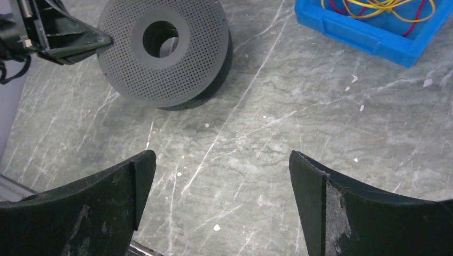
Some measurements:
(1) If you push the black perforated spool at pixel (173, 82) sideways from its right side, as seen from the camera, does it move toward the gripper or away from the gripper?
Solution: away from the gripper
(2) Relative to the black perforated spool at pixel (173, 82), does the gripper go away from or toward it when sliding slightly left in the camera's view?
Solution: toward
